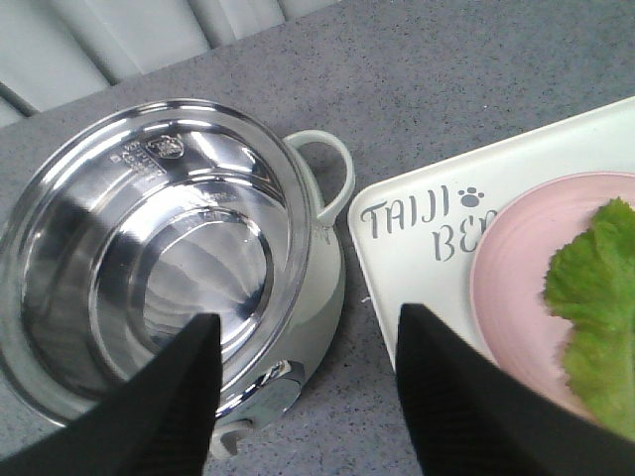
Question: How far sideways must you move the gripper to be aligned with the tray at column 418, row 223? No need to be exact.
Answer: right 10 cm

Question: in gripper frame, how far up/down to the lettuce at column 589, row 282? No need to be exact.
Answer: down 11 cm

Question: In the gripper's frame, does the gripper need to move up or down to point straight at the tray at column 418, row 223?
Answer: down

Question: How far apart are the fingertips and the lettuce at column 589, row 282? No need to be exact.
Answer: 32 cm

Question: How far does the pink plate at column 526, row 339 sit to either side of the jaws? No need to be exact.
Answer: right 17 cm

